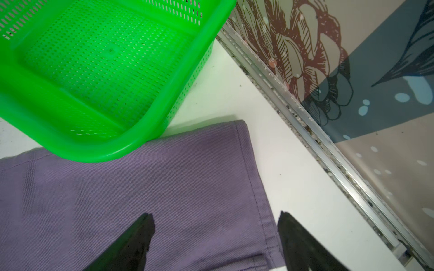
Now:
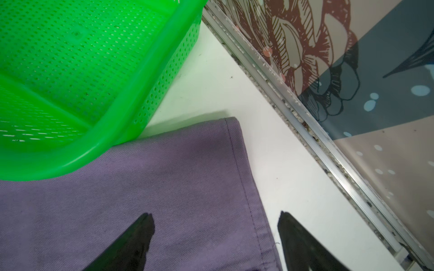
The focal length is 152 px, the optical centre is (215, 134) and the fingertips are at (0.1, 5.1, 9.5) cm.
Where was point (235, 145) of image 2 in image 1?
[243, 143]
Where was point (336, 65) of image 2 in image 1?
[332, 75]
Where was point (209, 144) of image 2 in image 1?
[220, 143]
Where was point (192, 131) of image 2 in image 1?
[206, 131]
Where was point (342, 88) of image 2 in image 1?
[339, 95]
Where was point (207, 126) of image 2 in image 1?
[219, 128]
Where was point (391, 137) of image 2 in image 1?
[384, 139]
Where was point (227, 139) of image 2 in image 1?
[236, 138]
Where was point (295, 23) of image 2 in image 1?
[296, 40]
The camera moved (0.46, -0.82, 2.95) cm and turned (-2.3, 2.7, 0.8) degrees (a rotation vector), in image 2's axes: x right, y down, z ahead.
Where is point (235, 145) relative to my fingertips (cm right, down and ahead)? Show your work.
In image 1: (243, 143)
Lens distortion: small
With the camera's turn undone = (243, 143) rotated by (2.3, -2.7, -0.8) degrees = (236, 137)
Shift in y = 137 - 145 = -8 px, too small to triangulate
Depth ≈ 17.4 cm
Right of the camera = (x - centre x) * depth / focal length = (235 - 215) * 17.4 / 152 = 2.3 cm
Down from the camera = (y - centre y) * depth / focal length = (145 - 134) * 17.4 / 152 = 1.3 cm
From the fingertips = (right, down, depth) - fingertips = (2.3, 1.3, 17.4) - (0.1, 5.1, 9.5) = (2.2, -3.8, 7.9) cm
Is that point where the fingertips would close? no
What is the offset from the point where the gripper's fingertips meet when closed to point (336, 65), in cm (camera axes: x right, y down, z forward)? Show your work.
In image 1: (332, 75)
Lens distortion: small
With the camera's turn undone = (332, 75) rotated by (2.3, -2.7, -0.8) degrees = (322, 68)
Shift in x = 322 - 336 = -14 px
Pixels from centre = 322 - 215 = 107 px
Depth = (focal length * move right - pixels from centre * move ahead) / shift = (152 * 0.46 - 107 * 2.95) / (-14) = (69.92 - 315.65) / (-14) = -245.73 / (-14) = 17.6 cm
Right of the camera ≈ 14.0 cm
Down from the camera ≈ -7.5 cm
From the fingertips = (right, down, depth) - fingertips = (14.0, -7.5, 17.6) - (0.1, 5.1, 9.5) = (13.9, -12.6, 8.1) cm
Is that point where the fingertips would close? no
